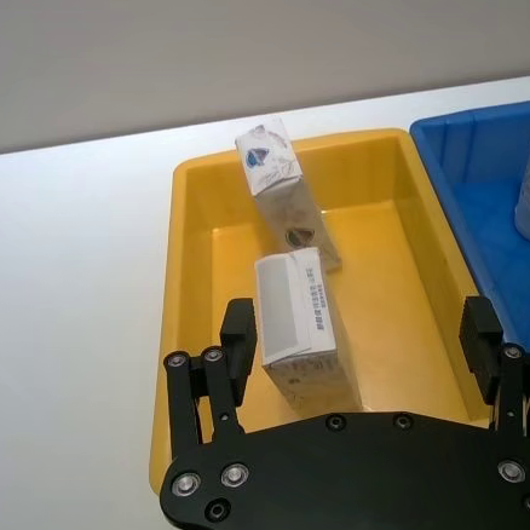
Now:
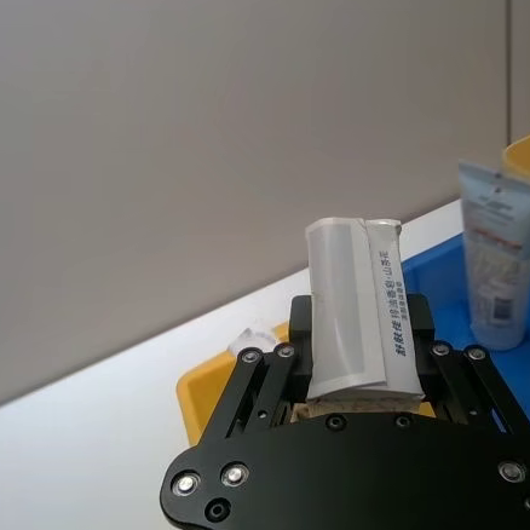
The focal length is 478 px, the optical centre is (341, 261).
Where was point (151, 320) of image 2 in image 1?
[177, 105]
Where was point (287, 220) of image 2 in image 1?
[350, 34]
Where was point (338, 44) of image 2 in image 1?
out of view
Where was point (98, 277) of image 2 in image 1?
[125, 35]
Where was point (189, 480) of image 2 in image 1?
on the gripper
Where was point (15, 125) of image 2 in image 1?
out of view
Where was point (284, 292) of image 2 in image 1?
[326, 118]
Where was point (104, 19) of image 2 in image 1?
out of view
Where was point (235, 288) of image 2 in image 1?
[274, 98]
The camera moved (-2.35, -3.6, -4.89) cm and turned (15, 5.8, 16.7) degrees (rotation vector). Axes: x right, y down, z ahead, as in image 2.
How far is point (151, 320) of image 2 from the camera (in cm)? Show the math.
Same point in image 1: (177, 105)
Lens distortion: small
Corrected for the turn = (177, 105) rotated by (-15, -5.8, -16.7) degrees = (108, 290)
Disparity in x = 108 - 151 = -43 px
Pixels from centre = 108 - 341 = -233 px
Depth = (focal length · move right - pixels from centre · move ahead) / disparity = (478 · (-2.35) - (-233) · (-4.89)) / (-43) = (-1123.3 - 1139.37) / (-43) = -2262.67 / (-43) = 52.6 cm
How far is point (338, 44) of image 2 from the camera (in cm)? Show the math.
Same point in image 1: out of view, so can't triangulate
Depth by eye ≈ 48.7 cm
